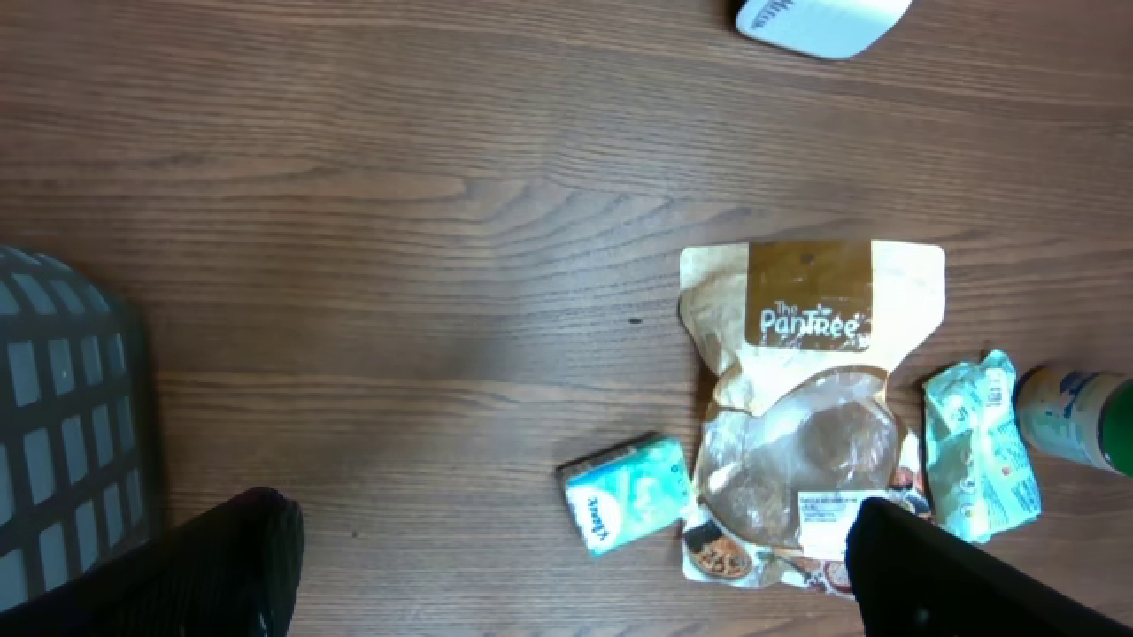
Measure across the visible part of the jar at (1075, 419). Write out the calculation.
Real size ~ 6.1 cm
Opposite edges: (1070, 460), (1082, 372)
Apparent size = sqrt((1082 - 1070)**2 + (460 - 372)**2) = 89 px
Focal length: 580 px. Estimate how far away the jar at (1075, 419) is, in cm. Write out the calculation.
Distance from the camera = focal length * real size / apparent size = 580 * 6.1 / 89 = 39.8 cm
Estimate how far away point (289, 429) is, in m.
0.340
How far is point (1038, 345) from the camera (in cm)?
42.8
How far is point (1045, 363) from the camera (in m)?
0.430
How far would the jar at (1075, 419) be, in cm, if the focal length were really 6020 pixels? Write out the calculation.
Distance from the camera = focal length * real size / apparent size = 6020 * 6.1 / 89 = 412.6 cm
